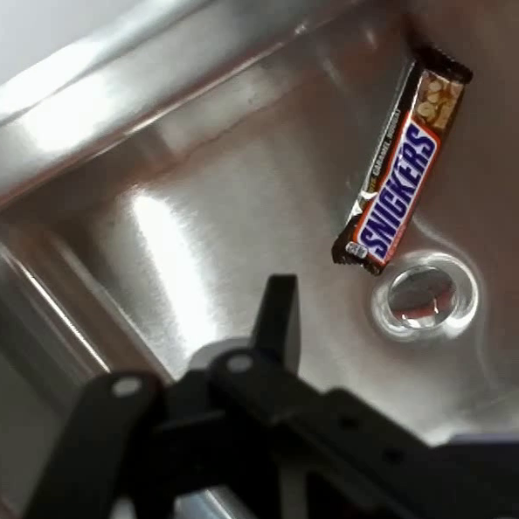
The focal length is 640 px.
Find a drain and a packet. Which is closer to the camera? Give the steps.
Drain: pixel (422, 297), depth ≈ 39.4 cm
Packet: pixel (399, 170), depth ≈ 34.1 cm
Compare the depths: 34.1 < 39.4
Closer to the camera: packet
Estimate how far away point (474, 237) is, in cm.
38.2
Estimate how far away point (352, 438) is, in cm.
8.8
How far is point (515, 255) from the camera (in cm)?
38.6
